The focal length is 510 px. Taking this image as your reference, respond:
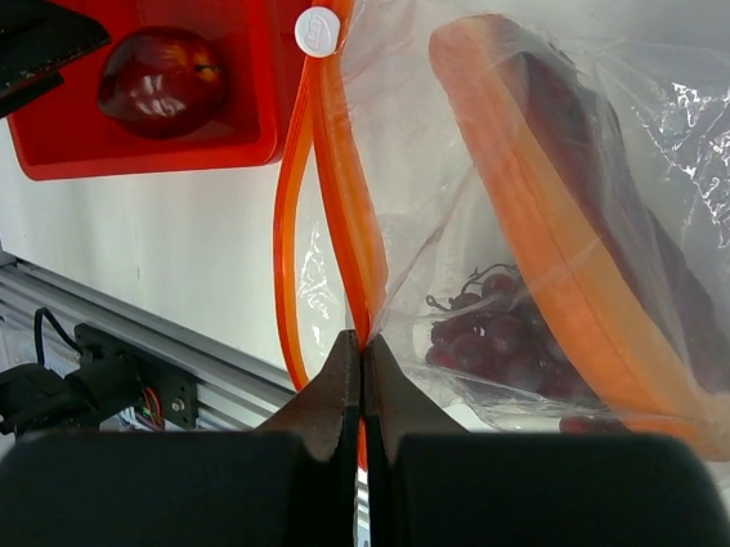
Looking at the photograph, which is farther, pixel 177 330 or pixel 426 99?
pixel 177 330

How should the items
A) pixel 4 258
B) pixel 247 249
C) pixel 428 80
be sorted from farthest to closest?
1. pixel 4 258
2. pixel 247 249
3. pixel 428 80

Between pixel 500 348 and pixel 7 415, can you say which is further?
pixel 7 415

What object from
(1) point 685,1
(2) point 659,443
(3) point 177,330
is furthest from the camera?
(3) point 177,330

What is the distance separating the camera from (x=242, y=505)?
31mm

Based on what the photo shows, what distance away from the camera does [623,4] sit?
0.814 feet

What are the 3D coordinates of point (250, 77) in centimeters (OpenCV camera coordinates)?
(-8.5, -14.5, 37.3)

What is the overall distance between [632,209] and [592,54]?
82 mm

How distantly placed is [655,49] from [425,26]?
12.4cm

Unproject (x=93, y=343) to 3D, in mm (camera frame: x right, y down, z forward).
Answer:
(-320, 82, 591)

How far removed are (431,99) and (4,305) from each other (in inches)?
27.34

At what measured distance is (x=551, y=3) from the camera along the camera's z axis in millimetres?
264

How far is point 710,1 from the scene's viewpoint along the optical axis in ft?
0.760

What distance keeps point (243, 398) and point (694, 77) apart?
43.2cm

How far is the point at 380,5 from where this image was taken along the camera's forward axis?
0.306 meters

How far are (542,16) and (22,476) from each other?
11.94 inches

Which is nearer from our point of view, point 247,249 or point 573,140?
point 573,140

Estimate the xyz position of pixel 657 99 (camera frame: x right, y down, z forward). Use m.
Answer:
(0.146, -0.087, 0.248)

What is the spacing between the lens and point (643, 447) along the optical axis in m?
0.034

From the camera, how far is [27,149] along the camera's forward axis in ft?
1.374

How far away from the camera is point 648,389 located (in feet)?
0.659

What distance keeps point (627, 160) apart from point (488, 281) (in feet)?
0.310

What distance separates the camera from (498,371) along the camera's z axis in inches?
11.06
